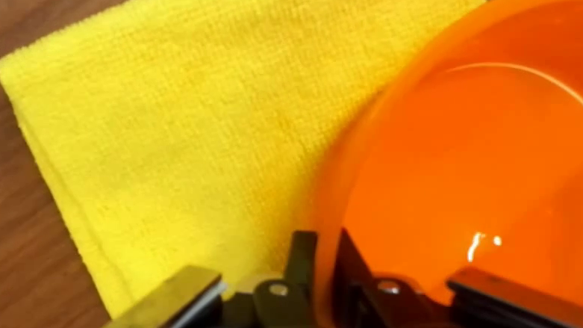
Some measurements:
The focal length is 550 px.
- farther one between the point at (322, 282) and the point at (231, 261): the point at (231, 261)
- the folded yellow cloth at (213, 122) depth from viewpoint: 17.2 centimeters
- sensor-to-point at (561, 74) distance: 20.2 centimeters
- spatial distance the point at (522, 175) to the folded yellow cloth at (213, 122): 11.5 centimeters
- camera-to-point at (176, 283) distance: 12.3 centimeters
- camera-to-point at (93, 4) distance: 16.7 centimeters
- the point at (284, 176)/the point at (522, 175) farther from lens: the point at (522, 175)
